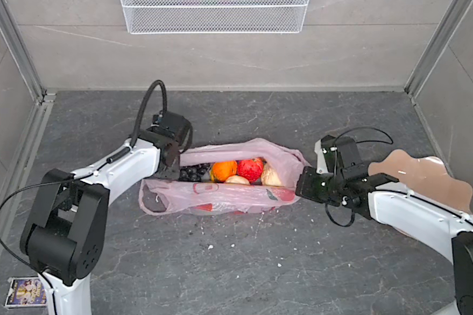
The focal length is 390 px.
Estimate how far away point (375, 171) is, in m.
0.988
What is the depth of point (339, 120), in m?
1.163
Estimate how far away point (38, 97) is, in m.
1.255
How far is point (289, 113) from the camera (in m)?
1.176
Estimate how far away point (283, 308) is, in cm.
82.8
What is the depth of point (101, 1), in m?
1.021
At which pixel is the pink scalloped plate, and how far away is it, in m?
(429, 175), 0.994 m
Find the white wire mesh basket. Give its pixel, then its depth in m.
(146, 8), 1.007 m
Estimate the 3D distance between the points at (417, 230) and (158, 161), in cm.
42.1
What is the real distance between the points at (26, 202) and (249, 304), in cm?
59.7
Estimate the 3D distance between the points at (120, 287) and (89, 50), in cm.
67.0
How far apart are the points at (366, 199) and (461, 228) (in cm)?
16.7
